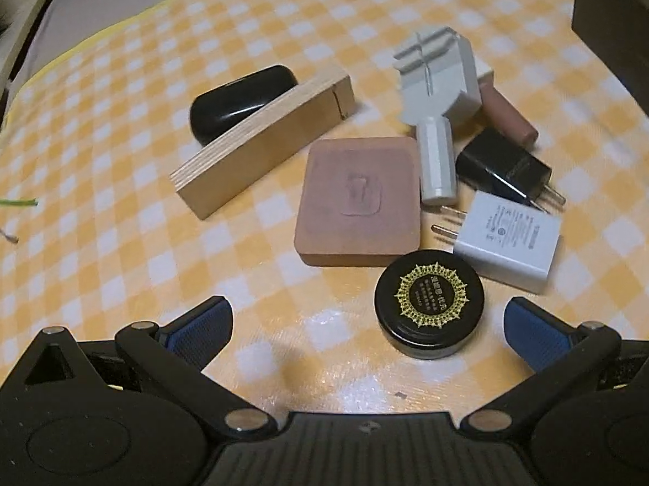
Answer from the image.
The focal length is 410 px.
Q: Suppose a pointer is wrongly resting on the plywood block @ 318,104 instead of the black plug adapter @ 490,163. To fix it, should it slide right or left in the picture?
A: Right.
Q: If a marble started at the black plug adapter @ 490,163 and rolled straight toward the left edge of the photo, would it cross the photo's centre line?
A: Yes.
